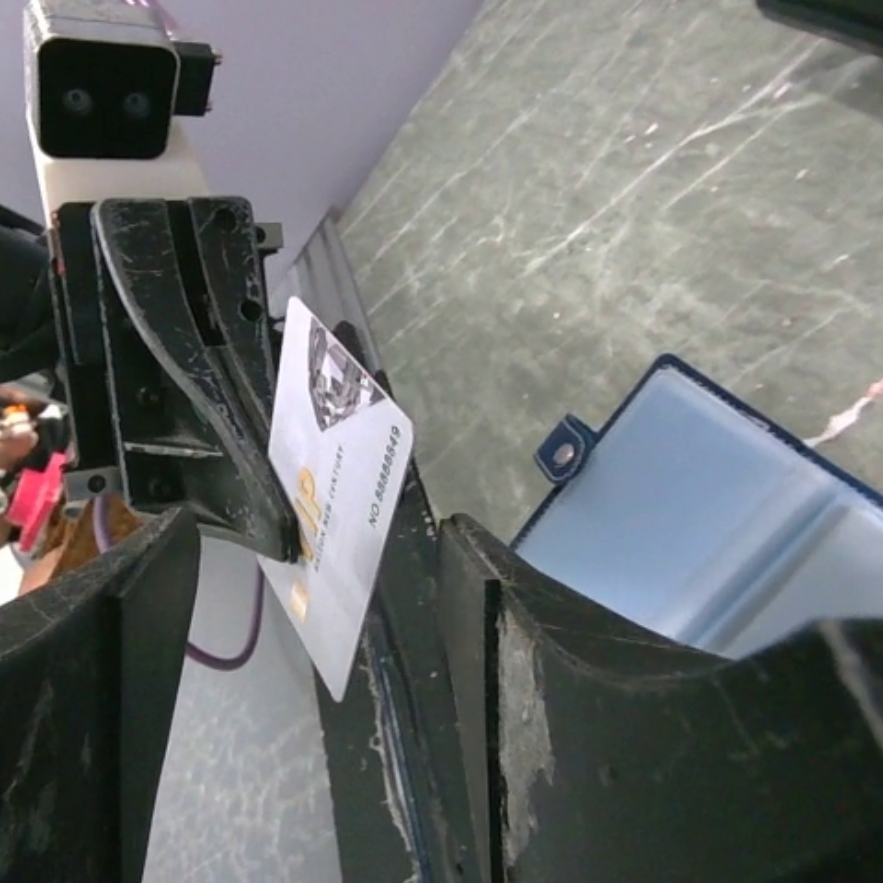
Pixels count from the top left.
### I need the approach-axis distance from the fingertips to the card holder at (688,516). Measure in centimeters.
4.8 cm from the fingertips.

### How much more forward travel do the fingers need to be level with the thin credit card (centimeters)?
1.4 cm ahead.

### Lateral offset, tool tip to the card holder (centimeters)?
Approximately 11.5 cm to the right.

